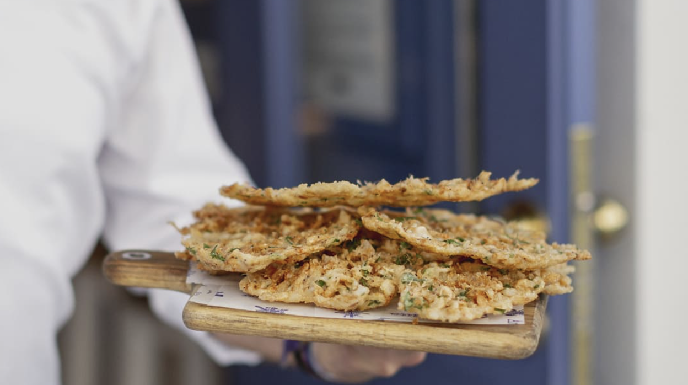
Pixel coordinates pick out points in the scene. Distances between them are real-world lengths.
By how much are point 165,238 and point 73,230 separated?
0.16 meters

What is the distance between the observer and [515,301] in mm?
750

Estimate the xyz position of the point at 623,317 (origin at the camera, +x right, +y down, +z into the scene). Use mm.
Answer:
(667, 298, 1710)

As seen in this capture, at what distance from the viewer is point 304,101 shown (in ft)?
10.0

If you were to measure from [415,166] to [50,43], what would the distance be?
1219 millimetres

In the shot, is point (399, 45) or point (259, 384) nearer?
point (399, 45)

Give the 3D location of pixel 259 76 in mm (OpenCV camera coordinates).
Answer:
(-276, -377, 2336)

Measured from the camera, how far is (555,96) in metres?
1.56

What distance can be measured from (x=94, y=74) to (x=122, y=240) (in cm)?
33

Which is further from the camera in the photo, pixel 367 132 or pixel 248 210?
pixel 367 132

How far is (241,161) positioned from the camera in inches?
97.5

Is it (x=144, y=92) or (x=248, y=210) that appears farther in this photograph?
(x=144, y=92)

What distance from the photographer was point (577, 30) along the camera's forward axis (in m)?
1.55

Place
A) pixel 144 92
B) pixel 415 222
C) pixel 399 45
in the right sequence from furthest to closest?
pixel 399 45 > pixel 144 92 > pixel 415 222

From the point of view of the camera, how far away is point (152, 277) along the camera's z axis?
3.00ft

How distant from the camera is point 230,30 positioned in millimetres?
2396

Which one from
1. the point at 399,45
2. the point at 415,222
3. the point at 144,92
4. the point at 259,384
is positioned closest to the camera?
the point at 415,222

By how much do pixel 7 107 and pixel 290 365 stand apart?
650 mm

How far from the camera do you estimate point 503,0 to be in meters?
1.60

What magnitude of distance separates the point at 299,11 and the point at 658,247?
192cm

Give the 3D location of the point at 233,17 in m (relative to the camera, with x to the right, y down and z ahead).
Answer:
(-0.37, -0.58, 2.38)

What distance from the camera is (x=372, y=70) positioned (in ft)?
8.41

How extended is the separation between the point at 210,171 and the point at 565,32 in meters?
0.81
